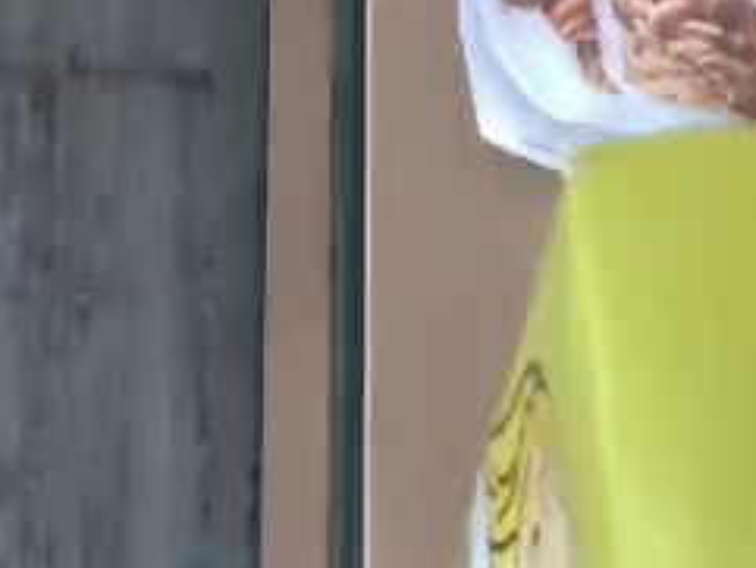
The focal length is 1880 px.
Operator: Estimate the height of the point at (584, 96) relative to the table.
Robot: 3 cm
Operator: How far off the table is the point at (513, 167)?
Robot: 0 cm
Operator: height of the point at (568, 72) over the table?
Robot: 3 cm
